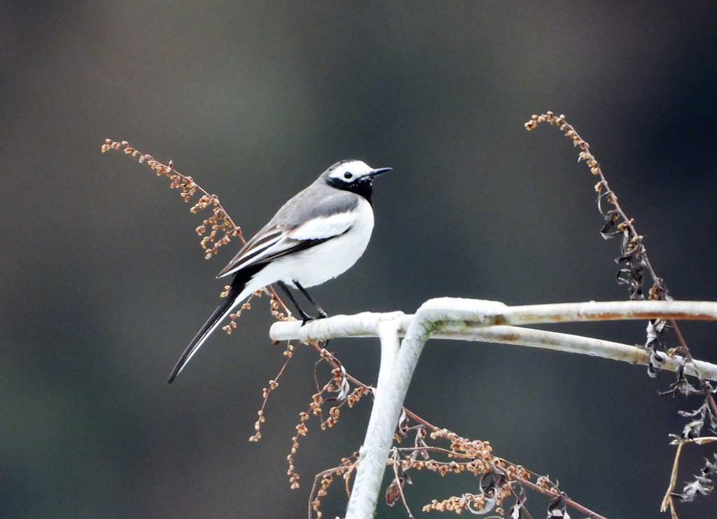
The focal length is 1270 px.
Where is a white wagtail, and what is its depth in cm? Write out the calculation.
Position in the image: (300, 244)
Edges: (167, 382), (388, 169)
Apparent size = √((388 − 167)² + (382 − 169)²) = 307 px
Physical size ≈ 17.0 cm
Depth = focal length × physical size ÷ apparent size = 1270 × 17.0 ÷ 307 = 70.3 cm
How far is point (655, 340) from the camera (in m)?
0.456
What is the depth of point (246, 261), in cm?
66.4
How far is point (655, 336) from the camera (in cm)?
45.5
